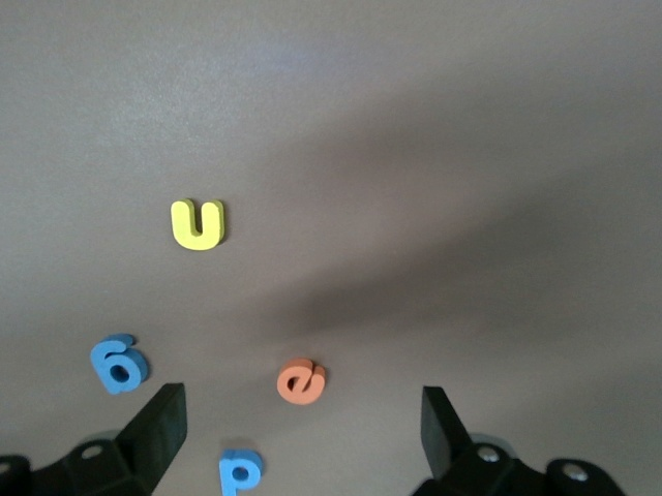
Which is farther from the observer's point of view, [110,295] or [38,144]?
[110,295]

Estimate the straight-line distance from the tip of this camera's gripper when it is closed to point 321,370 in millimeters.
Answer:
58

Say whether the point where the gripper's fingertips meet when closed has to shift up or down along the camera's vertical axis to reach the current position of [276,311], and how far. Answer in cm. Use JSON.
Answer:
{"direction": "up", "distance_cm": 2.6}

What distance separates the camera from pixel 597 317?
215mm

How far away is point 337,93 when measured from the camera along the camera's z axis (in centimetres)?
18.2

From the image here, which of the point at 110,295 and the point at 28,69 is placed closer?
the point at 28,69

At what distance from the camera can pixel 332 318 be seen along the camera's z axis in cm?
21.7

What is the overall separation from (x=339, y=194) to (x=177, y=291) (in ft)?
0.330

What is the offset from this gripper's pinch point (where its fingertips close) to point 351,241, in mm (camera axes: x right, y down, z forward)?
(20, -64, 40)

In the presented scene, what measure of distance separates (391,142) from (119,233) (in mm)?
144

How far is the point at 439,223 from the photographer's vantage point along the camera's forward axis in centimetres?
20.0

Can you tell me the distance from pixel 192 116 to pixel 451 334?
0.567ft

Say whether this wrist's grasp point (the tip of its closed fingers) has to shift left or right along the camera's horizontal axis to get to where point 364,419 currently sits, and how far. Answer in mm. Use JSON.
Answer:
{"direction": "right", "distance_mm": 29}

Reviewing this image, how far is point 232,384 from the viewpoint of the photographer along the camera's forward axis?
9.06 inches

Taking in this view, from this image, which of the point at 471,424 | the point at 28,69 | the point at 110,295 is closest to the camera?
the point at 28,69

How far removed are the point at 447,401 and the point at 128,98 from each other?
18.6 centimetres

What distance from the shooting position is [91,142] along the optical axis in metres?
0.189

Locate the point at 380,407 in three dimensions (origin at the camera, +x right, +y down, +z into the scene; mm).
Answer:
(27, 93, 234)

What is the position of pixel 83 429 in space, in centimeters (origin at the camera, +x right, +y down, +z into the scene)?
(-15.2, 10.9, 24.0)

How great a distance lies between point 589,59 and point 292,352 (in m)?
0.203

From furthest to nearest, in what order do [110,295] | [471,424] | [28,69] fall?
[471,424]
[110,295]
[28,69]

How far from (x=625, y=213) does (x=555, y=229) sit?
3.4 cm

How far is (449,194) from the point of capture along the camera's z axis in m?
0.196

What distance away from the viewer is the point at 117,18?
0.174m

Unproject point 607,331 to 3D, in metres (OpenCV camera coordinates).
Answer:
(0.150, 0.045, 0.218)

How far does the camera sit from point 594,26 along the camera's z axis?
0.173m
